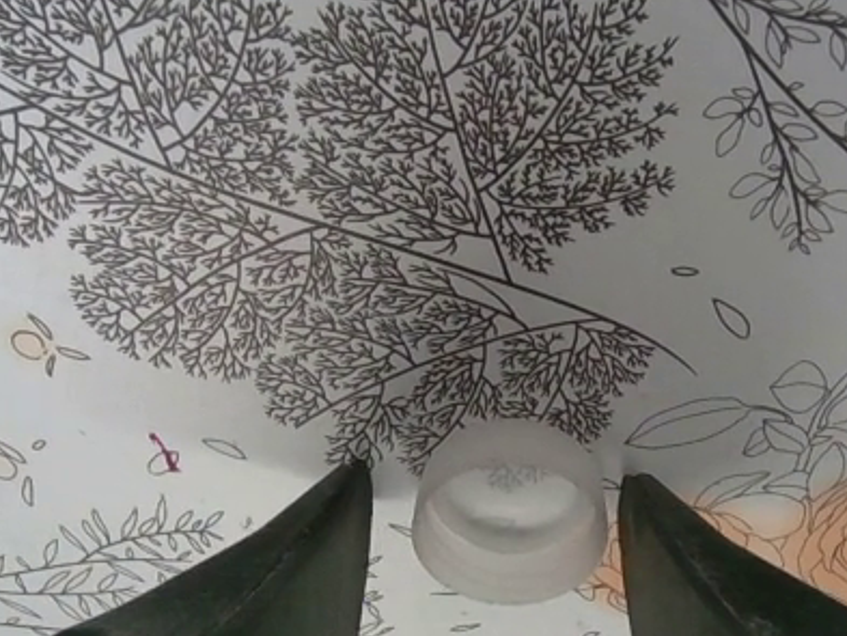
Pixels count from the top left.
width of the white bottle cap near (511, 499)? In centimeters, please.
Best guess: 3 cm.
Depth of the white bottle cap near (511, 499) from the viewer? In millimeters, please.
Maybe 150 mm.
